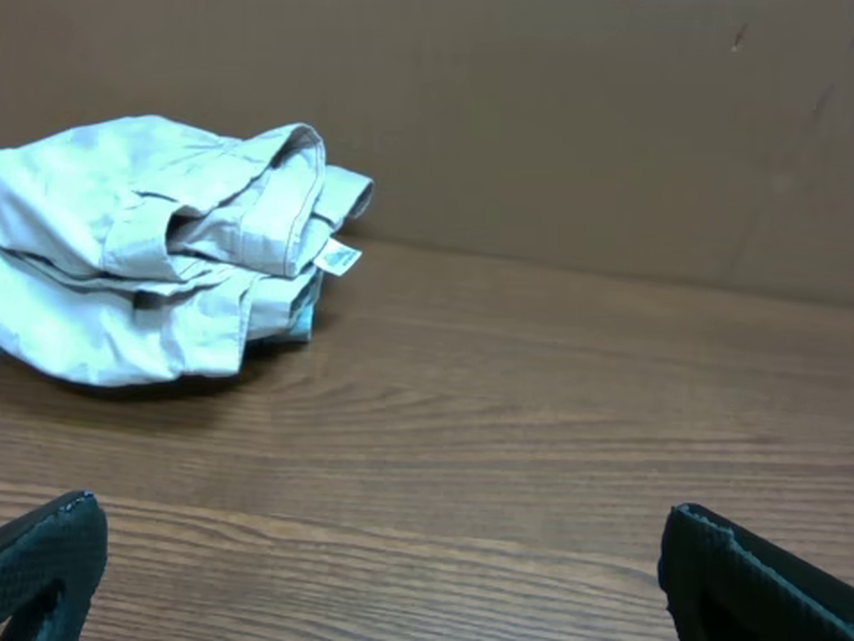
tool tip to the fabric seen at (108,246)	0.292 meters.
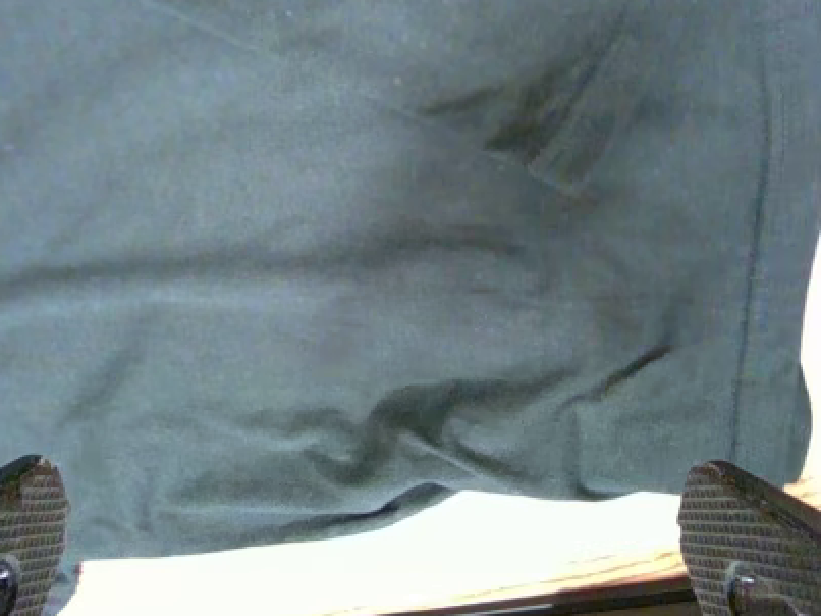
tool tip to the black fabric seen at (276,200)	0.190 meters.
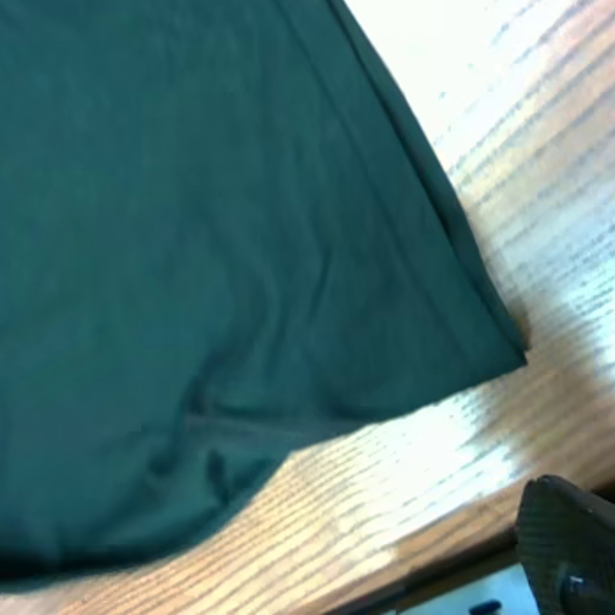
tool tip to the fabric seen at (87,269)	0.220 meters.
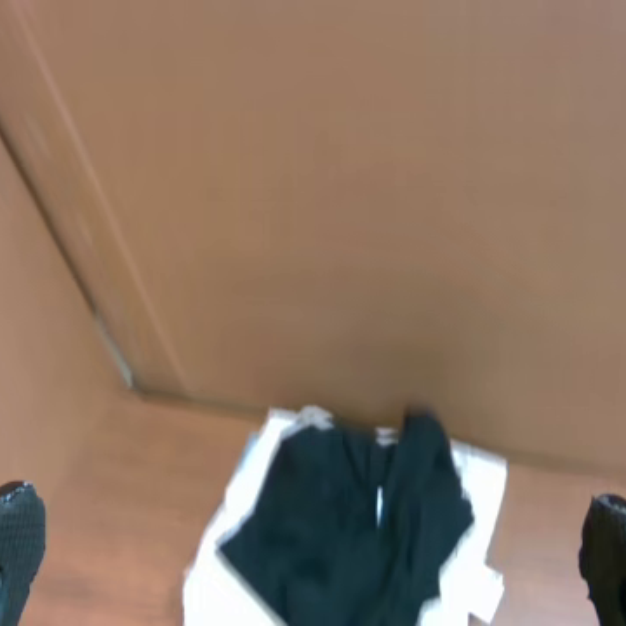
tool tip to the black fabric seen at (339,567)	0.444 meters.
